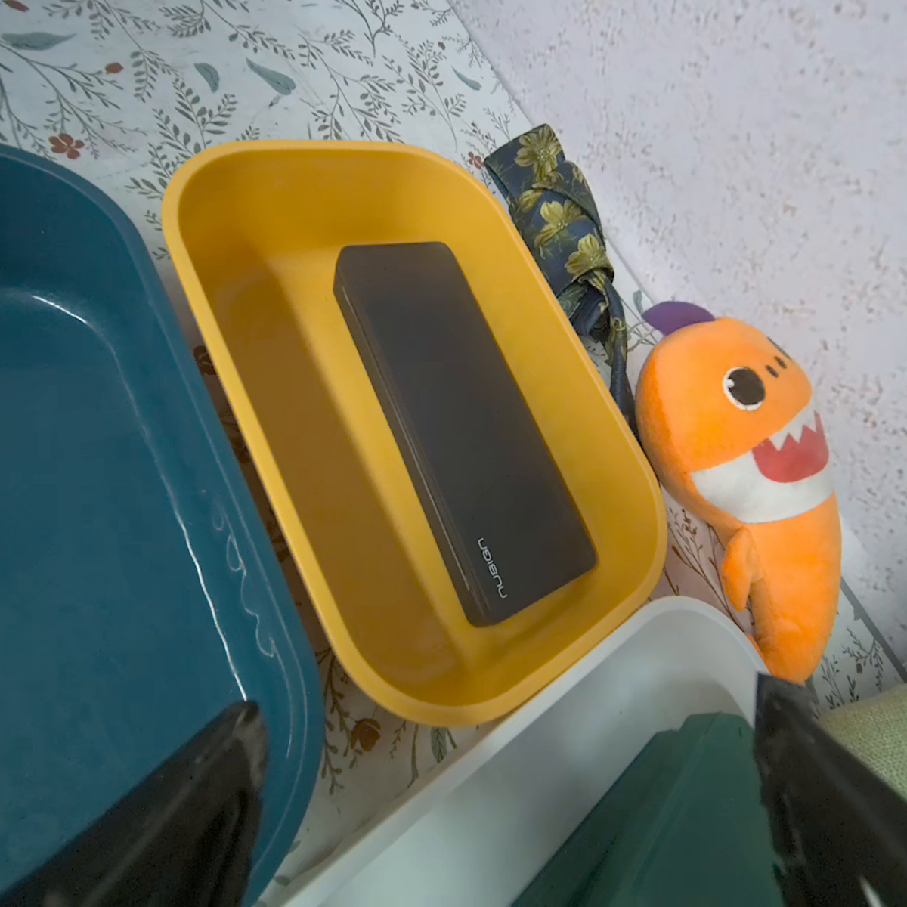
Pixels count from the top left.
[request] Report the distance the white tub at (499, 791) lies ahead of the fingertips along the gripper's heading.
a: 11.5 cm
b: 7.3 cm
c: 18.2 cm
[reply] b
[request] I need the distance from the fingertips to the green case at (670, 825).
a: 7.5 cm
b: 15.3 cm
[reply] b
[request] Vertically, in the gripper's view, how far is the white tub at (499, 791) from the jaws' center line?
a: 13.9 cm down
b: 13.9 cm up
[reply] a
